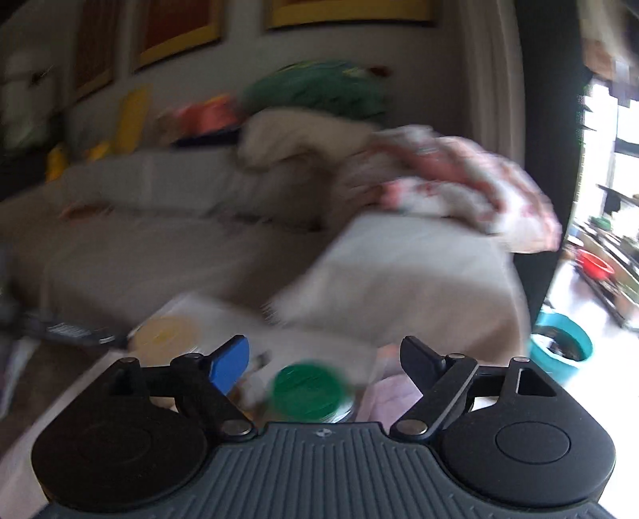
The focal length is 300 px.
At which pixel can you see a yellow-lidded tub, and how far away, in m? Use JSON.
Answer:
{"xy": [167, 333], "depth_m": 0.257}

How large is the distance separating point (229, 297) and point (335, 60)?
0.881 metres

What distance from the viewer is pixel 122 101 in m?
1.208

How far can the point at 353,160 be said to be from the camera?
2.029ft

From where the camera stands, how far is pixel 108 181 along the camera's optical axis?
1.254m

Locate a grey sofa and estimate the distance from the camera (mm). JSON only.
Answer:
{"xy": [140, 247], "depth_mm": 829}

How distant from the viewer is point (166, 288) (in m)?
0.634

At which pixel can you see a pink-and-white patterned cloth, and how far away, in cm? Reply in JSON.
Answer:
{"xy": [459, 184], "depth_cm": 44.1}

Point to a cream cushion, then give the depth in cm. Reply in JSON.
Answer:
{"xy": [304, 135], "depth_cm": 82.9}

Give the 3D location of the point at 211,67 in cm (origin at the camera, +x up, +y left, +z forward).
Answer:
(94.8, 52.6, 107.0)

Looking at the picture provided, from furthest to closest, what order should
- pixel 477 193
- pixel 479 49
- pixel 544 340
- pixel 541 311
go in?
pixel 544 340
pixel 541 311
pixel 479 49
pixel 477 193

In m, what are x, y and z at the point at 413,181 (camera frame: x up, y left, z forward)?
(0.154, -0.151, 0.477)

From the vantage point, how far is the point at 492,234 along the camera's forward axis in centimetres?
41.0

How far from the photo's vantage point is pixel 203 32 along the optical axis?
0.985 metres

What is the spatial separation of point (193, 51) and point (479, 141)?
133.6cm

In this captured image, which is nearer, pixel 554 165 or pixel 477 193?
pixel 477 193

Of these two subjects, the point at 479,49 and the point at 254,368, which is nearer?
the point at 254,368

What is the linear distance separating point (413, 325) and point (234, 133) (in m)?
0.946

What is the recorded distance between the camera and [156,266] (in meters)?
0.723

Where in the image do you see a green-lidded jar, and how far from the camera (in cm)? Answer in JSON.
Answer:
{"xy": [309, 389], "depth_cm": 23.3}

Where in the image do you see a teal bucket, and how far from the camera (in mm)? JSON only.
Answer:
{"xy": [561, 345], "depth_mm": 1004}

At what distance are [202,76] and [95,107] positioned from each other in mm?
1024

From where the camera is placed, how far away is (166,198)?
1147 millimetres
